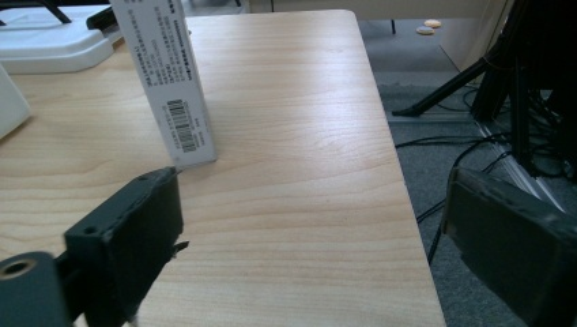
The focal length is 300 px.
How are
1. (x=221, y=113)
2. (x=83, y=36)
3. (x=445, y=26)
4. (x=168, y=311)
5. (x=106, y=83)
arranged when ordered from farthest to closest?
(x=445, y=26)
(x=83, y=36)
(x=106, y=83)
(x=221, y=113)
(x=168, y=311)

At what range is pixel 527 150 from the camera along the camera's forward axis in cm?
103.7

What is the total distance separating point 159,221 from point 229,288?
68mm

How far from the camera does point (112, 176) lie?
19.4 centimetres

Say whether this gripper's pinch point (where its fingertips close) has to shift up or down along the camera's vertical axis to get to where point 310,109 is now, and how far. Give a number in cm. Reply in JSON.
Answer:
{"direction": "up", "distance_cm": 5.2}

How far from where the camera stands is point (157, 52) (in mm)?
145

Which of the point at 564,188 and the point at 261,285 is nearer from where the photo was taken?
the point at 261,285

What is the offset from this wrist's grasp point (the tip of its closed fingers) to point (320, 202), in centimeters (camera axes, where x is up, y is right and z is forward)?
(-1.3, 1.0, 5.5)

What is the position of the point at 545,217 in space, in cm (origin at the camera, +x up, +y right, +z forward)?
(-1.1, 5.5, 6.3)

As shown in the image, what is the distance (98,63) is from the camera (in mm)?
340

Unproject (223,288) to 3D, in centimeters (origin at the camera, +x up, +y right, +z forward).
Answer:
(-5.6, -2.9, 13.3)

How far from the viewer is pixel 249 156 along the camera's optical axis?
201mm

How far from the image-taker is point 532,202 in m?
0.068

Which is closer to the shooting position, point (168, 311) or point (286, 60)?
point (168, 311)

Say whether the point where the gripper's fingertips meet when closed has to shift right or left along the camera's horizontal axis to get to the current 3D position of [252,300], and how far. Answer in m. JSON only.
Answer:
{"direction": "left", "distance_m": 0.024}

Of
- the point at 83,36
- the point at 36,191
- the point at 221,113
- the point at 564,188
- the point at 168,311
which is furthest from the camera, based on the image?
the point at 564,188

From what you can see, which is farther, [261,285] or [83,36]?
[83,36]

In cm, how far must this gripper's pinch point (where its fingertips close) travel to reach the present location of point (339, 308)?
5.5

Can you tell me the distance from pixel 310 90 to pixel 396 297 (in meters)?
0.185

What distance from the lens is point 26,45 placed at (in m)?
0.322

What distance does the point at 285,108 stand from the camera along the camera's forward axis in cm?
24.3

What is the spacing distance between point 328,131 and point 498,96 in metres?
1.261

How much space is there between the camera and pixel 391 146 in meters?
0.199

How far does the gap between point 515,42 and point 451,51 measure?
0.816 meters

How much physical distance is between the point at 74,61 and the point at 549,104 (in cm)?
141.1

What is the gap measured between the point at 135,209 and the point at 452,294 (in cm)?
87.5

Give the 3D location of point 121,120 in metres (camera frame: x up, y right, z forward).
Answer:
(0.037, -0.138, 0.246)
